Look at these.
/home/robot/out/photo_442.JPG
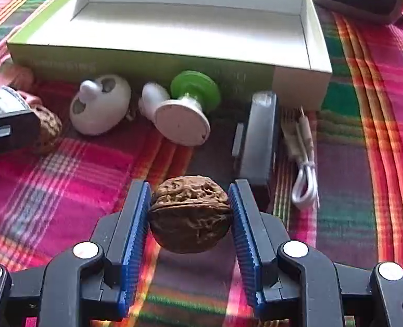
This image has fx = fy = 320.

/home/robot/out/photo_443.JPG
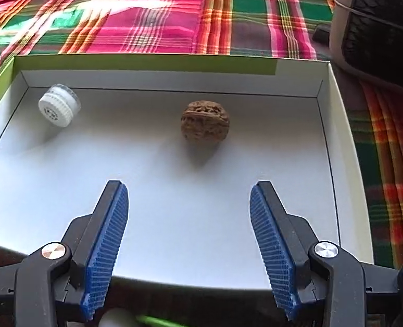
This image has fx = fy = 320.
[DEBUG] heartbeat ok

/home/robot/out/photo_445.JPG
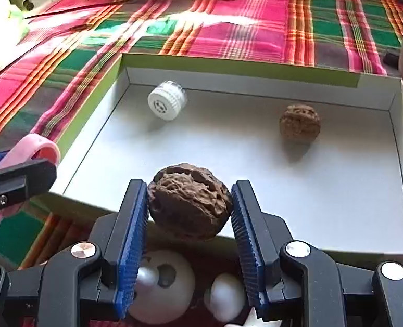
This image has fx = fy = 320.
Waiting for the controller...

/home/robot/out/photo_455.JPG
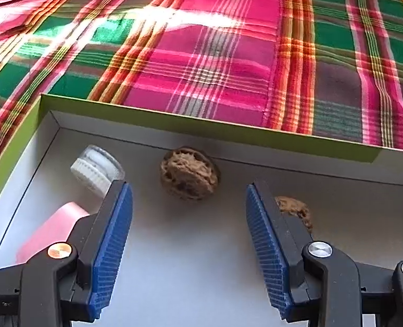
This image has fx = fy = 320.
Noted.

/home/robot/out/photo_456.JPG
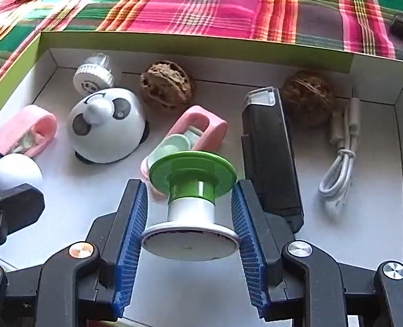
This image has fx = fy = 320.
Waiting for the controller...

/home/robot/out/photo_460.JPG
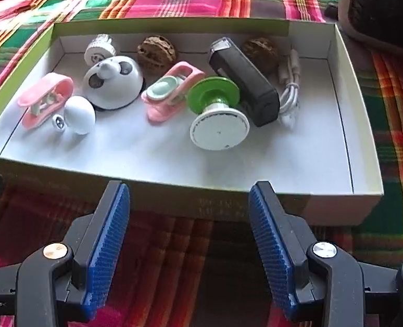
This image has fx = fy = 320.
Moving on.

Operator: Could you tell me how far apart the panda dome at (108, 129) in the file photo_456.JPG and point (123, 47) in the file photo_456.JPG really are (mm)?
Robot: Around 59 millimeters.
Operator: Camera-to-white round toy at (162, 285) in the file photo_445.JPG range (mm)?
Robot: About 154 millimeters.
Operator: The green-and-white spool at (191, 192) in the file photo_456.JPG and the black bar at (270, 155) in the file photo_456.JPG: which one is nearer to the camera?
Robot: The green-and-white spool, it seems.
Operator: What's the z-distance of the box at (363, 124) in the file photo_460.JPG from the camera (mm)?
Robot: 162 millimeters, roughly.
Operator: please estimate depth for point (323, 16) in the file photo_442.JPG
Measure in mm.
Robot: I'd estimate 301 millimeters.
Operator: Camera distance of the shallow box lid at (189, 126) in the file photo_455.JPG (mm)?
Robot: The shallow box lid at (189, 126) in the file photo_455.JPG sits about 170 millimeters away.
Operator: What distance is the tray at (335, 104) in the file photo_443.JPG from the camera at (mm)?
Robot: The camera is 185 millimeters from the tray at (335, 104) in the file photo_443.JPG.
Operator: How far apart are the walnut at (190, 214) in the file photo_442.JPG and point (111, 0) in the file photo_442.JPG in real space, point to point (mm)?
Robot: approx 296 millimeters
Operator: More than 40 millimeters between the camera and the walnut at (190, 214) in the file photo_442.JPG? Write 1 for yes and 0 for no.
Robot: 1
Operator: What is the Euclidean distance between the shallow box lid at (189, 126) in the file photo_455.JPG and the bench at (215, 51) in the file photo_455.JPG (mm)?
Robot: Somewhere around 97 millimeters.
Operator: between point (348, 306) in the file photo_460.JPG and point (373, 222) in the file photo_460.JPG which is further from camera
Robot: It would be point (373, 222) in the file photo_460.JPG.
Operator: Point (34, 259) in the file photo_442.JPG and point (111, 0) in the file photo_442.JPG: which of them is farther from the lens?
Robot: That would be point (111, 0) in the file photo_442.JPG.
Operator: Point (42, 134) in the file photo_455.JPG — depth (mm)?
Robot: Around 189 millimeters.
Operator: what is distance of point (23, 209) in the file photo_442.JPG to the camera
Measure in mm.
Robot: Approximately 163 millimeters.
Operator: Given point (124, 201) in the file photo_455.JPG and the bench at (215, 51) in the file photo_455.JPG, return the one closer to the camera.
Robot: Pretty sure it's point (124, 201) in the file photo_455.JPG.
